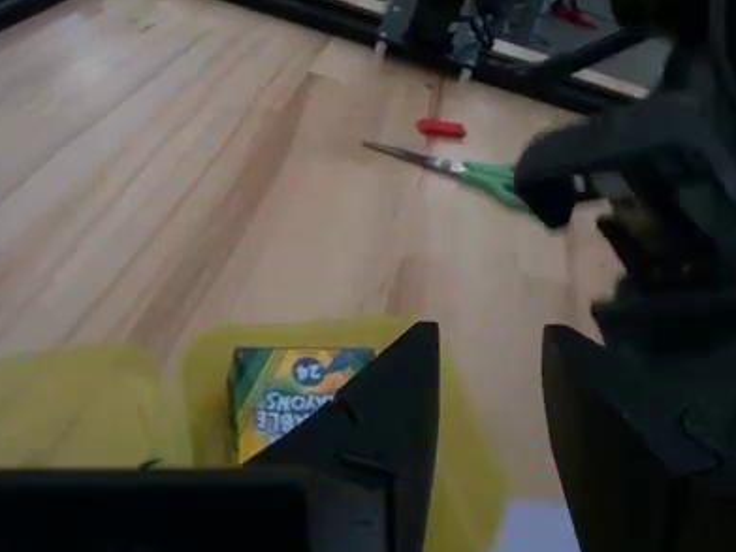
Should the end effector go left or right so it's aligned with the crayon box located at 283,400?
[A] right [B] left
B
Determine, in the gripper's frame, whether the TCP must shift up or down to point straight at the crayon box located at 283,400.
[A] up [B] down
B
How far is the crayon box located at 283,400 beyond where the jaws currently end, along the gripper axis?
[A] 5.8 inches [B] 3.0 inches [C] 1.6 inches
A
